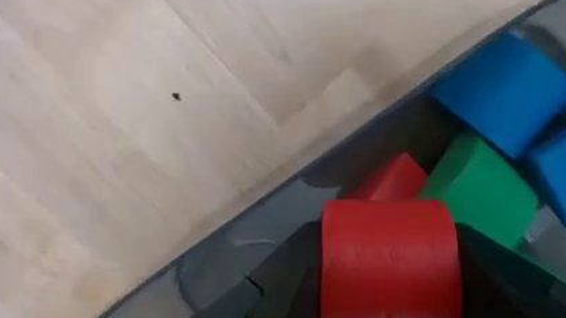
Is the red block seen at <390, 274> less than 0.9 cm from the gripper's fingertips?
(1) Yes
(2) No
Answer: (2)
